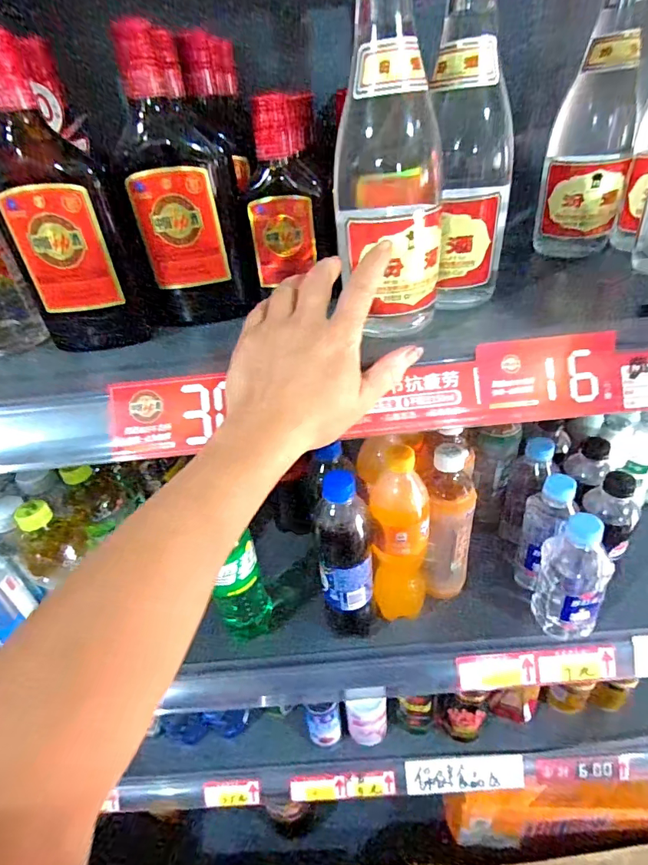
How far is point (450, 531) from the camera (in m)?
0.50
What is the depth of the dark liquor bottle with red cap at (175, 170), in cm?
37.0
